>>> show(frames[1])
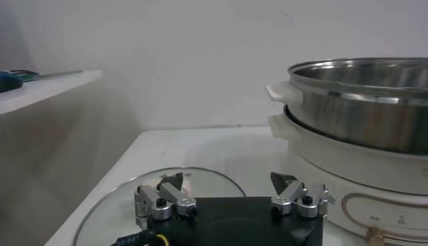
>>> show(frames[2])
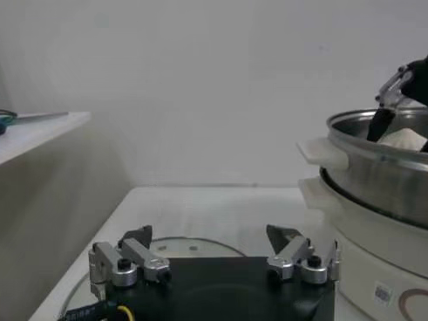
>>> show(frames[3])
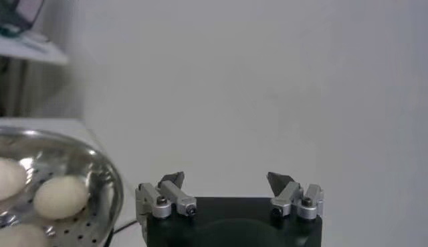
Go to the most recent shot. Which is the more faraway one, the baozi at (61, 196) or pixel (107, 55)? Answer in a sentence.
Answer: Pixel (107, 55) sits farther back.
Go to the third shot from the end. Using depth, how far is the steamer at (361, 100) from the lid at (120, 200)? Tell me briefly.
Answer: roughly 41.9 centimeters
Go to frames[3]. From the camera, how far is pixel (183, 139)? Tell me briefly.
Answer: About 53.9 centimeters from the camera.
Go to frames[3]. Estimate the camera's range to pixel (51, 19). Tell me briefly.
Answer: 97.1 centimeters.
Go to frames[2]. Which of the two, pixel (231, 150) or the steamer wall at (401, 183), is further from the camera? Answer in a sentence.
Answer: That would be pixel (231, 150).
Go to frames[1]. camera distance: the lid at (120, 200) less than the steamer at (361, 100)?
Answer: no
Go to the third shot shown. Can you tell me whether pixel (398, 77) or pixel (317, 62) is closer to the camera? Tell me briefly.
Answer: Going with pixel (398, 77).
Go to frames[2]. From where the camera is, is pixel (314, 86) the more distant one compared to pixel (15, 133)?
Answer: yes
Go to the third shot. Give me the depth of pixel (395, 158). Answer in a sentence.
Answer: I'd say 29.4 centimeters.
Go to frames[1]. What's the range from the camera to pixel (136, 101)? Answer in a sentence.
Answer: It's about 70.0 centimeters away.
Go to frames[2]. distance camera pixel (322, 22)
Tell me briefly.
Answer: 60.9 centimeters from the camera.
